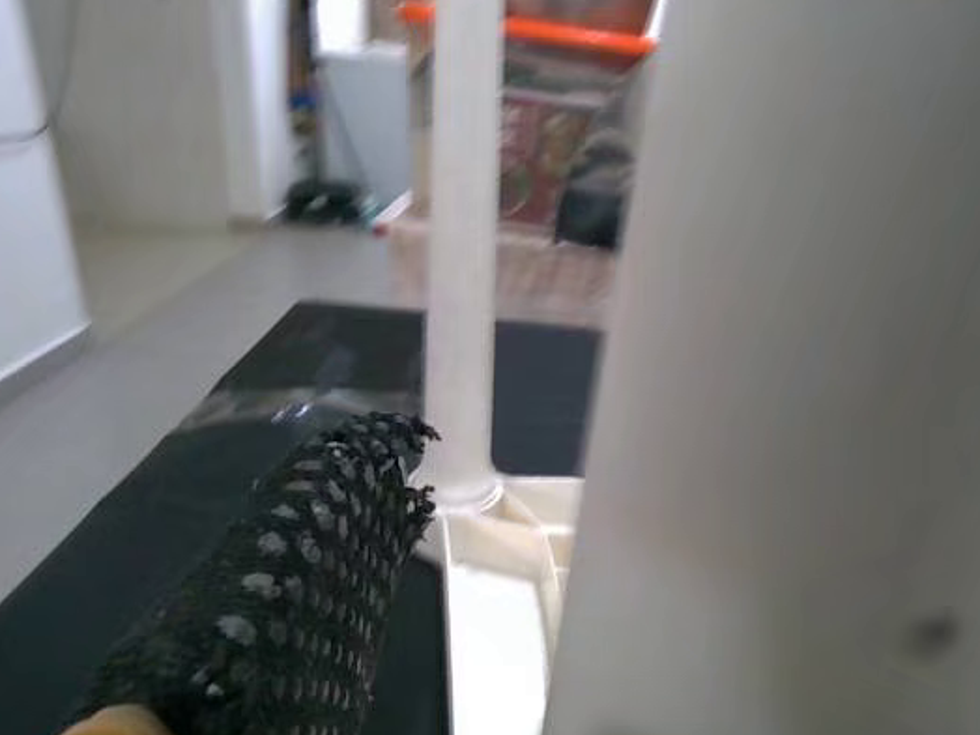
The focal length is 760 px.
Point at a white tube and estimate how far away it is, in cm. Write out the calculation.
Position in the image: (459, 376)
Edge pixels: (431, 226), (495, 227)
Span in the image = sqrt((495 - 431)**2 + (227 - 226)**2) = 64 px
Physical span ~ 2.7 cm
Depth = focal length * physical span / span in the image = 760 * 2.7 / 64 = 32.1 cm
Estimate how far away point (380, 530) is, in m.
0.081
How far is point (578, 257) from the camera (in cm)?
103.4
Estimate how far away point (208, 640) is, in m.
0.061
